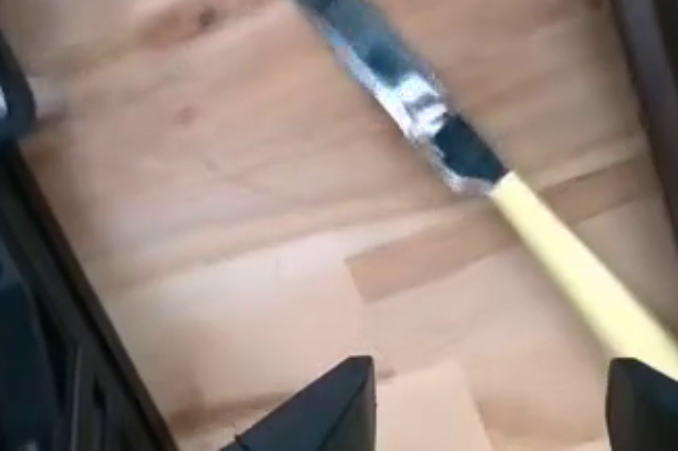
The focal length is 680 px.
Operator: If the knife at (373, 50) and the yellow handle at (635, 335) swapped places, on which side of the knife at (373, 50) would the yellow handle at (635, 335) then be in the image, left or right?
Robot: Left
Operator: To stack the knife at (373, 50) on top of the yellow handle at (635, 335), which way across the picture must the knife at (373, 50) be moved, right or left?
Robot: Right
